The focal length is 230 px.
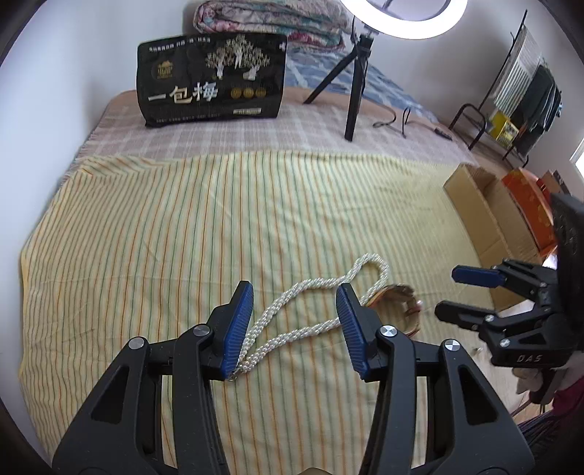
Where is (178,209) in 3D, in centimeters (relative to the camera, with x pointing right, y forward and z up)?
(-12.0, 21.2, 2.2)

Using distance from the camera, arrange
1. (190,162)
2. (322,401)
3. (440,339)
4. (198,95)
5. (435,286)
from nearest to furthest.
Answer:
(322,401)
(440,339)
(435,286)
(190,162)
(198,95)

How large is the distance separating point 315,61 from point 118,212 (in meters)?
0.91

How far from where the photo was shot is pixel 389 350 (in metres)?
0.07

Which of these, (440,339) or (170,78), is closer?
(440,339)

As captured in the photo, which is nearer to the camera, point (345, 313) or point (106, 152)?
point (345, 313)

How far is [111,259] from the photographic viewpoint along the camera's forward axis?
0.540 feet

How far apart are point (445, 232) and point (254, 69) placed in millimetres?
380

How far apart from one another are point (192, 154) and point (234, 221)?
0.12 meters

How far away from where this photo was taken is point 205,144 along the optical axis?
278 mm

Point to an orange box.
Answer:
(526, 204)

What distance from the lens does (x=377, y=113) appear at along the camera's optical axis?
461 mm

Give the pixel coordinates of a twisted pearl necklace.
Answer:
[365,258]

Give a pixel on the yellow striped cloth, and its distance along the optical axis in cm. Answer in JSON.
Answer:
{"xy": [183, 237], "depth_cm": 19.7}

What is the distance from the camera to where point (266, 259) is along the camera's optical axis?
0.673 ft

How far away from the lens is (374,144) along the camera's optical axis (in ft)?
1.21

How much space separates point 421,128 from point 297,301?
22.36 inches

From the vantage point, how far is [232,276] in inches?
7.47

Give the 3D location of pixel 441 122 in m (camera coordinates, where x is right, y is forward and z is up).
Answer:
(1.415, 1.622, 1.032)

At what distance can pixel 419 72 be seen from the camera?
4.235 ft
